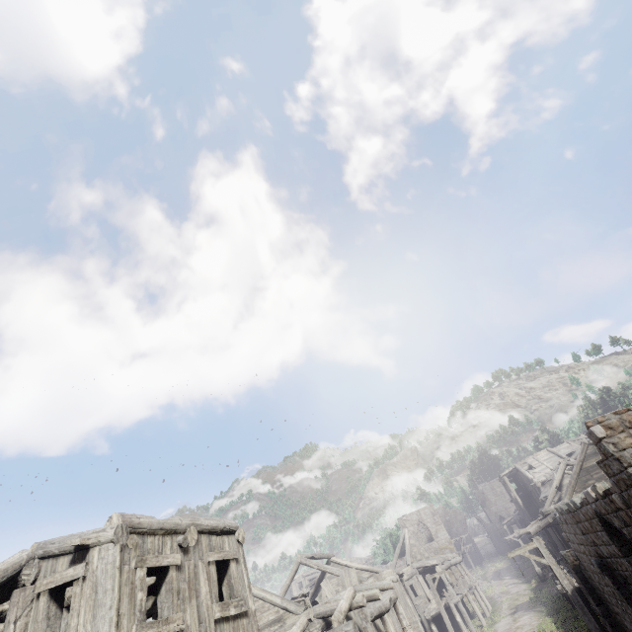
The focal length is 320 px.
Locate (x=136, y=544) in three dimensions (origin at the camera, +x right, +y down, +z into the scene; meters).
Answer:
(-4.03, 5.14, 7.10)

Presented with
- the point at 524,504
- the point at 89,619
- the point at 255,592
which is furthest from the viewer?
the point at 524,504

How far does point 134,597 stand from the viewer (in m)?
6.47

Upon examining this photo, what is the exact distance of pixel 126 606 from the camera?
625 centimetres

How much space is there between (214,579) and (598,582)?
18.0 metres

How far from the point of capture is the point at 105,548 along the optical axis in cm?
657

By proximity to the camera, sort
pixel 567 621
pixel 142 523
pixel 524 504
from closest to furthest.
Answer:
pixel 142 523, pixel 567 621, pixel 524 504

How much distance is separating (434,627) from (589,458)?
1806 cm

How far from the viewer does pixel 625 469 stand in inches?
307

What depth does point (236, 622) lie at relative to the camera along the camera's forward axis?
27.2 ft

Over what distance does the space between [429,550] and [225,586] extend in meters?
48.8

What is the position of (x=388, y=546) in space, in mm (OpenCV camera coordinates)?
(12260, 38947, 53375)

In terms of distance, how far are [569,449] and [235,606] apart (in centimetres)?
4629

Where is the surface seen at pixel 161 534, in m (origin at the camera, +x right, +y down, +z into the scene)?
(-3.80, 5.38, 7.78)

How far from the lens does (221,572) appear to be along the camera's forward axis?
9172 millimetres

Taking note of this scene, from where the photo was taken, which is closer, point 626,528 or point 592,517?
point 626,528

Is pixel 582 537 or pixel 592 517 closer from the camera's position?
pixel 592 517

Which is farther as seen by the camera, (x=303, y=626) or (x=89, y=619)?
(x=303, y=626)

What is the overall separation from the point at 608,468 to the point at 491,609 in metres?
38.4

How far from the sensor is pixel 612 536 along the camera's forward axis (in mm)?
11070

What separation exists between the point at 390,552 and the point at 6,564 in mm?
60426

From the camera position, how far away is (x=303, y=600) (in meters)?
15.9

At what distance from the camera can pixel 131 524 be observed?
7152mm
